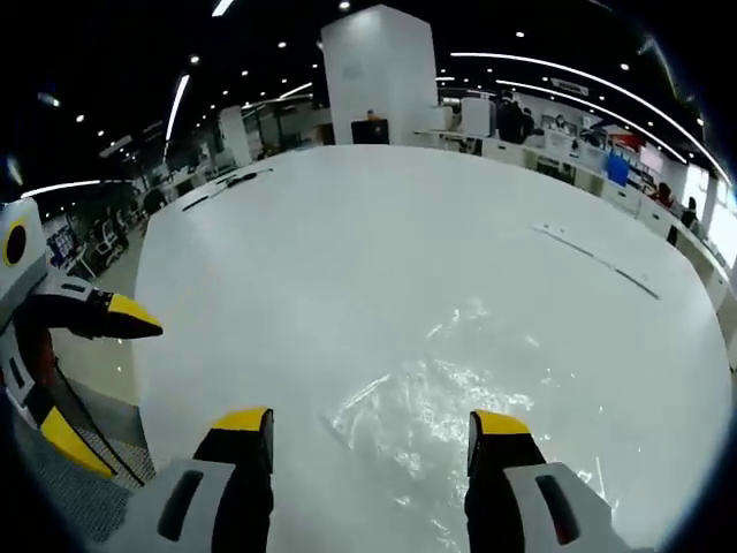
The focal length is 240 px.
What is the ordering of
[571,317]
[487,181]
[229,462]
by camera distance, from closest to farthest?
[229,462], [571,317], [487,181]

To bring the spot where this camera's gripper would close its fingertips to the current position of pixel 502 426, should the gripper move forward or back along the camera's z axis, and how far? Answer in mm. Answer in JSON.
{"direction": "back", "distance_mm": 49}

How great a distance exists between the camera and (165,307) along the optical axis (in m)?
0.27

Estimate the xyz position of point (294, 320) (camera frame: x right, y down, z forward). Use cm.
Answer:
(-7.5, 2.7, 23.3)

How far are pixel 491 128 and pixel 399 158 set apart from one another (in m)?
1.56

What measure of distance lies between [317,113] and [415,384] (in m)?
5.09

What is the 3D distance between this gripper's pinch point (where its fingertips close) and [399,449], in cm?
4.9

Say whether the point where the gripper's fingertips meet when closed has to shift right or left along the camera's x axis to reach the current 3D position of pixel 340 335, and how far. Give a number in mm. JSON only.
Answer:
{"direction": "left", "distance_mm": 38}

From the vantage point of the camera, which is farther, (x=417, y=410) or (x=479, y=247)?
(x=479, y=247)

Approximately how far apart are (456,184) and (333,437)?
22.62 inches

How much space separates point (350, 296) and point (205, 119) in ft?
18.76

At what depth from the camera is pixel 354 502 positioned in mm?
109

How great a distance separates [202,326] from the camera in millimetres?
235

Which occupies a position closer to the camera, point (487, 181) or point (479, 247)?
point (479, 247)

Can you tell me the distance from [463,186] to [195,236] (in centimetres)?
65.6

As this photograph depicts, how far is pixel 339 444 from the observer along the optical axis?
0.14 m

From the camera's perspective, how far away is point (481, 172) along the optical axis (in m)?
0.64

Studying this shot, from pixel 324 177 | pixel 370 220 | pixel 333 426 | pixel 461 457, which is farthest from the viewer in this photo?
pixel 324 177

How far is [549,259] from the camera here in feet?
0.91

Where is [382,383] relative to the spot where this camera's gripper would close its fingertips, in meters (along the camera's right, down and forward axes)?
(-0.001, 0.012, 0.048)

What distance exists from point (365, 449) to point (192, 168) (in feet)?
17.10

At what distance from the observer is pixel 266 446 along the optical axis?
76 millimetres

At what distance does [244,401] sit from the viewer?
167mm

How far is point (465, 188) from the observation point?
50.1 cm

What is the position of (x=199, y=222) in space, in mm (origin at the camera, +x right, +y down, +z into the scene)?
(-469, -197, 530)

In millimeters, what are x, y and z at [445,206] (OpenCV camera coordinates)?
(140, -163, 415)

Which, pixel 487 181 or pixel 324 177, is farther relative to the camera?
pixel 324 177
